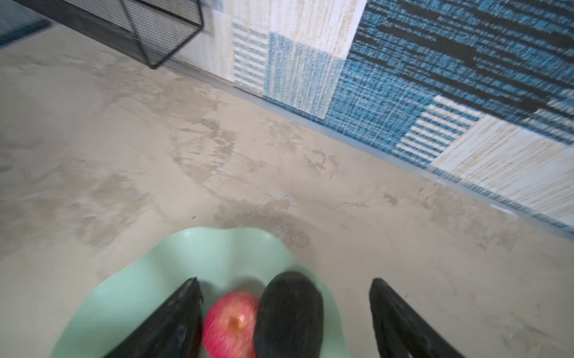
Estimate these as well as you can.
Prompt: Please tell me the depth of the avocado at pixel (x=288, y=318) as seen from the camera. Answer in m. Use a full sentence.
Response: Judging by eye, the avocado at pixel (x=288, y=318) is 0.154 metres from the camera.

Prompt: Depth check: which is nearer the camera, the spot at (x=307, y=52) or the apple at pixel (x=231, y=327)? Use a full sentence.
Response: In this photo, of the spot at (x=307, y=52) and the apple at pixel (x=231, y=327), the one closer to the camera is the apple at pixel (x=231, y=327).

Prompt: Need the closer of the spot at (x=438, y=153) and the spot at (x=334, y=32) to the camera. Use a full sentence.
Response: Of the spot at (x=334, y=32) and the spot at (x=438, y=153), the one nearer the lens is the spot at (x=334, y=32).

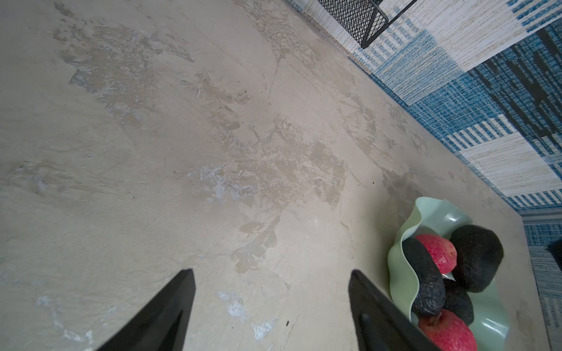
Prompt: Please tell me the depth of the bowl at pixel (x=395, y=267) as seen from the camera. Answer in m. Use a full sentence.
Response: Judging by eye, the bowl at pixel (x=395, y=267) is 0.265 metres from the camera.

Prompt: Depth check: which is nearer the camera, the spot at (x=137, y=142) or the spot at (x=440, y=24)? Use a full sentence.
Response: In this photo, of the spot at (x=137, y=142) and the spot at (x=440, y=24), the one closer to the camera is the spot at (x=137, y=142).

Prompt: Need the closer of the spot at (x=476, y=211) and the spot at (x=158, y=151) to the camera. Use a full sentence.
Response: Of the spot at (x=158, y=151) and the spot at (x=476, y=211), the one nearer the lens is the spot at (x=158, y=151).

